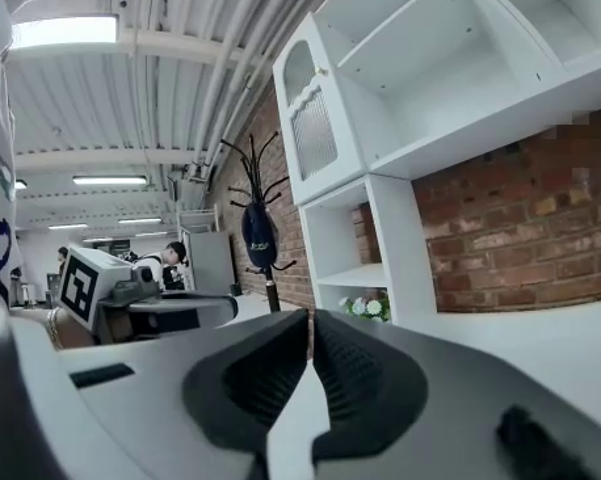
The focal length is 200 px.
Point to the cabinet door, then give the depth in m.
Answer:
(315, 122), 0.521 m

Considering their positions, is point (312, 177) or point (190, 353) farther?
point (312, 177)

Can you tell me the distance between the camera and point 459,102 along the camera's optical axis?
370 millimetres

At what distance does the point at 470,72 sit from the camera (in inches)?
12.42

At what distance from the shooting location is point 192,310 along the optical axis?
7.07 inches

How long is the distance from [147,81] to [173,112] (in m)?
0.567

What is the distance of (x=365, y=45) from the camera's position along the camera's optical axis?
343mm

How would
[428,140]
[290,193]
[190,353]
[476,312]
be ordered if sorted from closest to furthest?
[190,353], [428,140], [476,312], [290,193]

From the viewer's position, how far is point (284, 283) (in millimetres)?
1519

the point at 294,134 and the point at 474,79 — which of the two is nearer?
the point at 474,79

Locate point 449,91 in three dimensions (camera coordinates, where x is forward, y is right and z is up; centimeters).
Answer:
(38.1, 42.5, 41.2)

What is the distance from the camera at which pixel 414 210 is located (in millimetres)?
520

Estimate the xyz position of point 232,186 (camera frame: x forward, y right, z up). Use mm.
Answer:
(2420, -875, 668)

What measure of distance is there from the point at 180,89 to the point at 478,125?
2561 millimetres

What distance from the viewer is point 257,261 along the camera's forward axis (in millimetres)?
910

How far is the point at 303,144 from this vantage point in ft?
1.924

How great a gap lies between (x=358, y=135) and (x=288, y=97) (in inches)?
15.34

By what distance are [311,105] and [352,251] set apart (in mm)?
531
